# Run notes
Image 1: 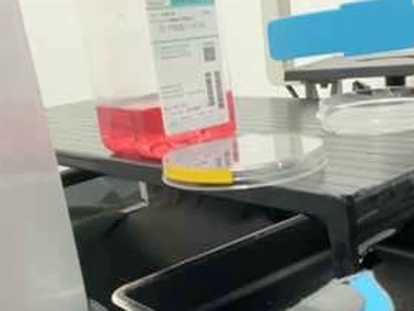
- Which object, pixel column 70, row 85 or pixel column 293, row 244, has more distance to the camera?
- Pixel column 70, row 85
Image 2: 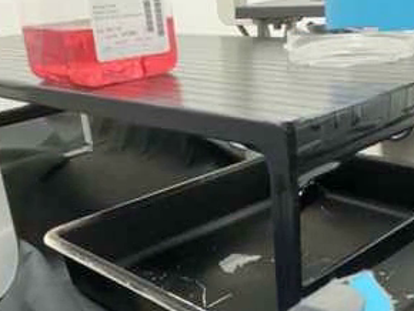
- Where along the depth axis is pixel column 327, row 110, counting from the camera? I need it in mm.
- About 276 millimeters
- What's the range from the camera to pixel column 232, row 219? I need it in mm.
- About 564 millimeters
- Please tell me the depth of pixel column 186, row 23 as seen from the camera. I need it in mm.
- About 1112 millimeters
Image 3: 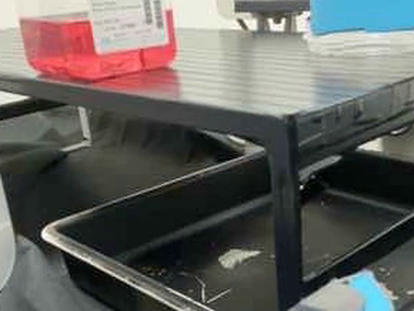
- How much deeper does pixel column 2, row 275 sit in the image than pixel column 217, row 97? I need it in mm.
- About 143 millimeters
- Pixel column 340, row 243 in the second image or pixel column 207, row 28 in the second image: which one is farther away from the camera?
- Pixel column 207, row 28 in the second image
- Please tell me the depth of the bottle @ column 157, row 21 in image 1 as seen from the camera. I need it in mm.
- About 395 millimeters
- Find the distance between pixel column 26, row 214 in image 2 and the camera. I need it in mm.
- About 640 millimeters
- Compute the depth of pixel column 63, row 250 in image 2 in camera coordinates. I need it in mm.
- About 444 millimeters
